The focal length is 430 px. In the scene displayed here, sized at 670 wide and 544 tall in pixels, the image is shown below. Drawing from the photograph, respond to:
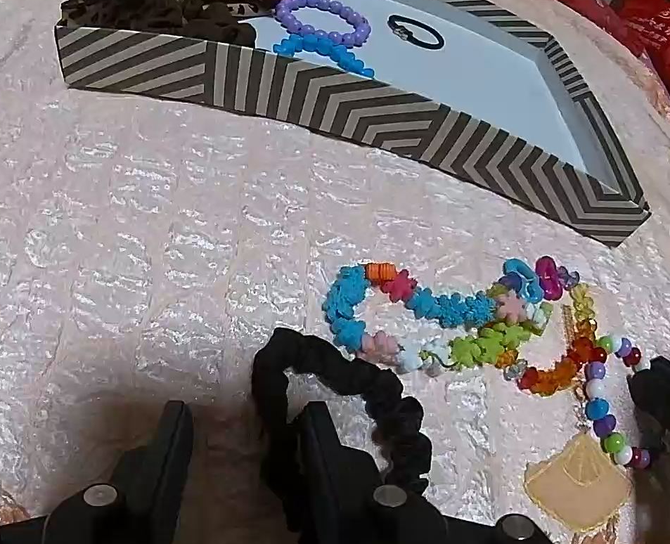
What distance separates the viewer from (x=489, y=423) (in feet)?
0.482

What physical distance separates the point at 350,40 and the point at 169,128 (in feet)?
0.459

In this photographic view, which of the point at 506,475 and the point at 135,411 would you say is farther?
the point at 506,475

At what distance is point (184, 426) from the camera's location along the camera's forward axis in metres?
0.099

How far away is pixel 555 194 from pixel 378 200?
10.1cm

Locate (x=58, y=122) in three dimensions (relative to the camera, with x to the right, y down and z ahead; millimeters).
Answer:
(-125, -74, 163)

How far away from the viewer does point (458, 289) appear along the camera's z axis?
0.175m

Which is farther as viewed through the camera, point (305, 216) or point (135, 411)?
point (305, 216)

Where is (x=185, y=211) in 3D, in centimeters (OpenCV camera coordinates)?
(-5.6, -2.4, 15.6)

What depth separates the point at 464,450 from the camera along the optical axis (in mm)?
138

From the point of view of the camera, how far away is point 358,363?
13.9 centimetres

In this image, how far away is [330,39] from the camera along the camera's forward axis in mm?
240

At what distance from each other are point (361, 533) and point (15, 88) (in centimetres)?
24.8

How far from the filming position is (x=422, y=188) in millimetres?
200

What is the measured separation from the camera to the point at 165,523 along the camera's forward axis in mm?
68

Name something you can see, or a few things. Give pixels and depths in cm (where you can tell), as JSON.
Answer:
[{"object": "black hair tie", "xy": [417, 31]}, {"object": "striped shallow box", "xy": [319, 103], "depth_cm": 18.4}, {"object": "black scrunchie", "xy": [379, 388], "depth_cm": 13.6}, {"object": "flower-bead bracelet", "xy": [424, 318]}]

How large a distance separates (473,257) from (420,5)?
268 mm

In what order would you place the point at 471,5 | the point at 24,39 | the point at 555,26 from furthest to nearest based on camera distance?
the point at 555,26 > the point at 471,5 > the point at 24,39
